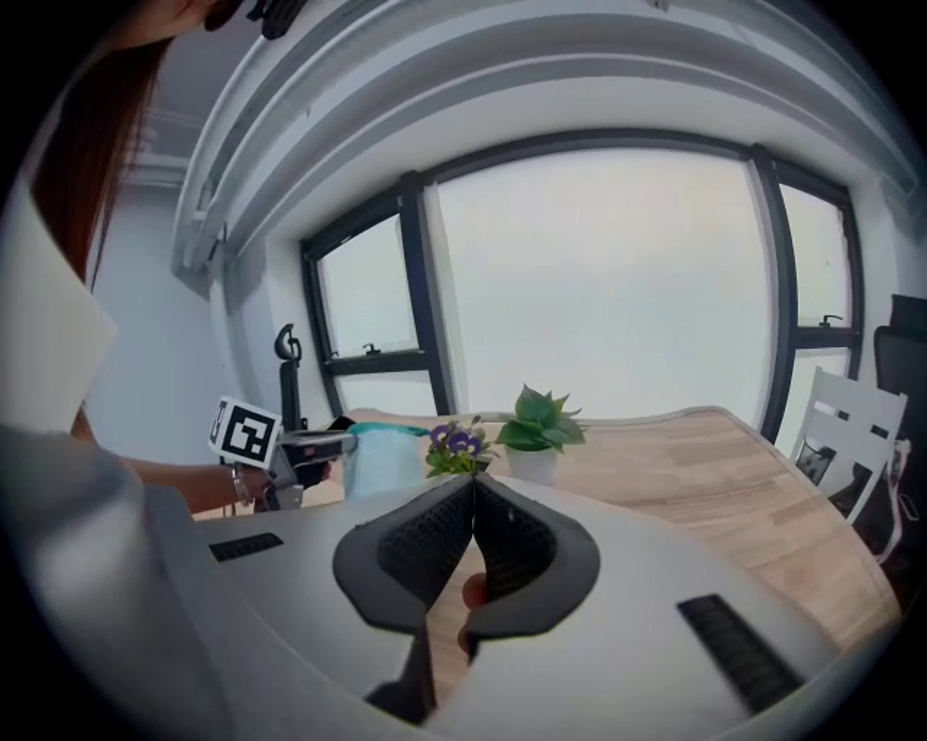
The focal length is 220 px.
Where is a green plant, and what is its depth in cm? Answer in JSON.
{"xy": [539, 426], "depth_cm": 32.9}
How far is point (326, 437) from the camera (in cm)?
26.2
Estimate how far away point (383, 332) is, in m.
1.141
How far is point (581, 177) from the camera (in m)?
0.668
